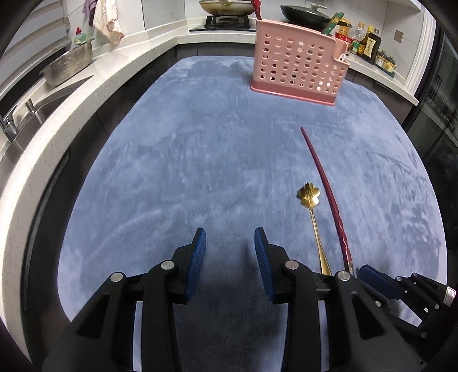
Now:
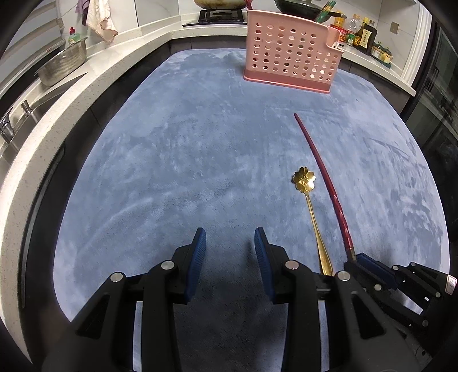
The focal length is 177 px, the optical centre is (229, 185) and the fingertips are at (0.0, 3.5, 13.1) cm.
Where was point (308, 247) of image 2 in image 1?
[310, 260]
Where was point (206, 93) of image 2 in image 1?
[214, 103]
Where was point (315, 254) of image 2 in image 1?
[317, 266]
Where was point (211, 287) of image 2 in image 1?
[219, 298]
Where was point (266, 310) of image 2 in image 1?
[269, 319]
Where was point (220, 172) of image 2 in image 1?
[228, 186]
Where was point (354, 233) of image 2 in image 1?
[354, 246]
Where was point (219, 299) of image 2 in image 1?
[226, 308]
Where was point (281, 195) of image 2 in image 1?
[287, 210]
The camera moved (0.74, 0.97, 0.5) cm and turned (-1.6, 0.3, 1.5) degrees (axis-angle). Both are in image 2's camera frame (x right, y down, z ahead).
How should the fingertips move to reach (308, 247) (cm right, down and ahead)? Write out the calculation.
In image 1: (310, 260)
Lens distortion: too large to triangulate
Depth ≈ 14.8 cm
Right of the camera ≈ 7.4 cm
Down from the camera ≈ 5.8 cm
From the fingertips = (right, down, depth) - fingertips = (7.4, 5.8, 14.8) - (0.0, 3.5, 13.1) = (7.4, 2.3, 1.7) cm
Between the fingers? no
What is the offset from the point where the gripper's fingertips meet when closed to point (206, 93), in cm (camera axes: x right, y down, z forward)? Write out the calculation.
In image 1: (214, 103)
Lens distortion: too large to triangulate
Depth ≈ 27.0 cm
Right of the camera ≈ -3.9 cm
Down from the camera ≈ -15.8 cm
From the fingertips = (right, down, depth) - fingertips = (-3.9, -15.8, 27.0) - (0.0, 3.5, 13.1) = (-3.9, -19.3, 13.9) cm
Between the fingers? no
